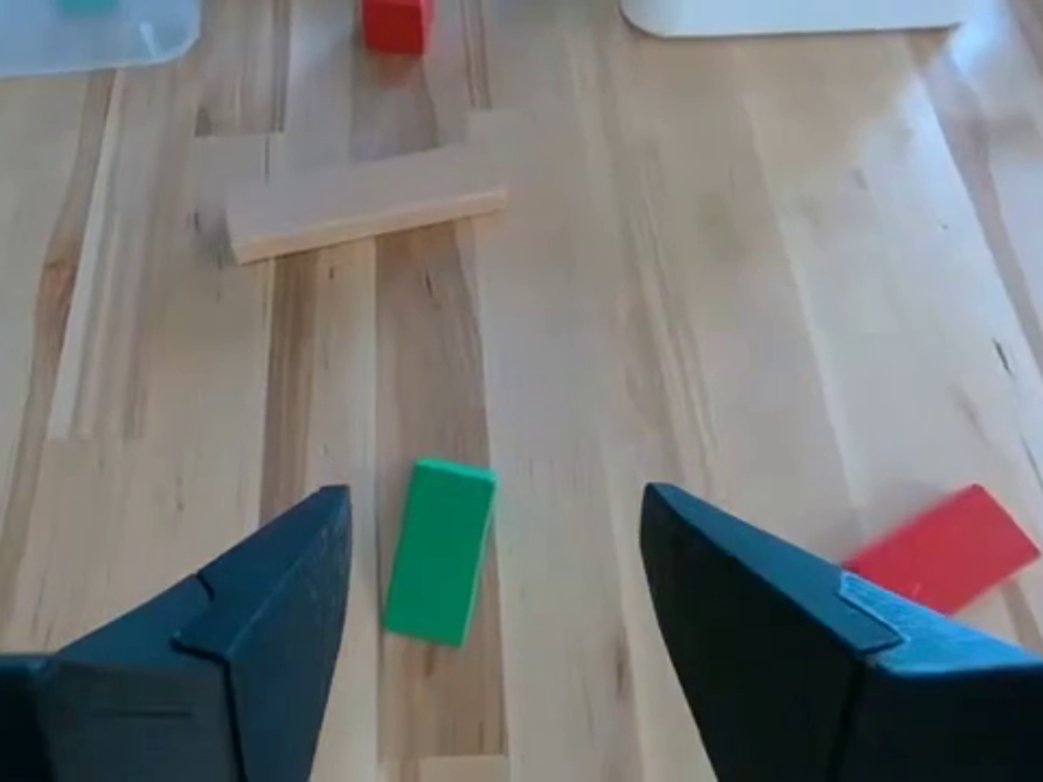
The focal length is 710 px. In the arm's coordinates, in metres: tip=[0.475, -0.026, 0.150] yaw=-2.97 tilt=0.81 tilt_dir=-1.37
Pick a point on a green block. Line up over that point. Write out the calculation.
Green block: at (435, 578)
Spot straight below the gripper: (482, 636)
Error right in the image ≈ -0.016 m
Error up in the image ≈ 0.018 m
Image right, in the arm's axes = (cos(yaw), sin(yaw)) = (cos(-2.97), sin(-2.97)) = (-0.985, -0.171)
Image up, in the arm's axes = (-sin(yaw), cos(yaw)) = (0.171, -0.985)
Move = error right × image right + error up × image up = -0.016 × (-0.985, -0.171) + 0.018 × (0.171, -0.985) = (0.019, -0.015) m
Goal = tip + move = (0.475, -0.026) + (0.019, -0.015) = (0.494, -0.041) m
Length of the move = √(0.019² + (-0.015)²) = 0.024 m
Lined up before the move (within 0.02 m)? 0.024 ≥ 0.02, so no
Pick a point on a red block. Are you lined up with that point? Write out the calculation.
Red block: at (957, 552)
Spot straight below the gripper: (482, 636)
Error right in the image ≈ 0.167 m
Error up in the image ≈ 0.025 m
Image right, in the arm's axes = (cos(yaw), sin(yaw)) = (cos(-2.97), sin(-2.97)) = (-0.985, -0.171)
Image up, in the arm's axes = (-sin(yaw), cos(yaw)) = (0.171, -0.985)
Move = error right × image right + error up × image up = 0.167 × (-0.985, -0.171) + 0.025 × (0.171, -0.985) = (-0.160, -0.053) m
Goal = tip + move = (0.475, -0.026) + (-0.160, -0.053) = (0.315, -0.079) m
Length of the move = √((-0.160)² + (-0.053)²) = 0.169 m
Lined up (within 0.02 m)? 0.169 ≥ 0.02, so no
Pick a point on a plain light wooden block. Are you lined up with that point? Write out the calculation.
Plain light wooden block: at (320, 209)
Spot straight below the gripper: (482, 636)
Error right in the image ≈ -0.066 m
Error up in the image ≈ 0.175 m
Image right, in the arm's axes = (cos(yaw), sin(yaw)) = (cos(-2.97), sin(-2.97)) = (-0.985, -0.171)
Image up, in the arm's axes = (-sin(yaw), cos(yaw)) = (0.171, -0.985)
Move = error right × image right + error up × image up = -0.066 × (-0.985, -0.171) + 0.175 × (0.171, -0.985) = (0.095, -0.161) m
Goal = tip + move = (0.475, -0.026) + (0.095, -0.161) = (0.570, -0.187) m
Length of the move = √(0.095² + (-0.161)²) = 0.187 m
Lined up (within 0.02 m)? 0.187 ≥ 0.02, so no
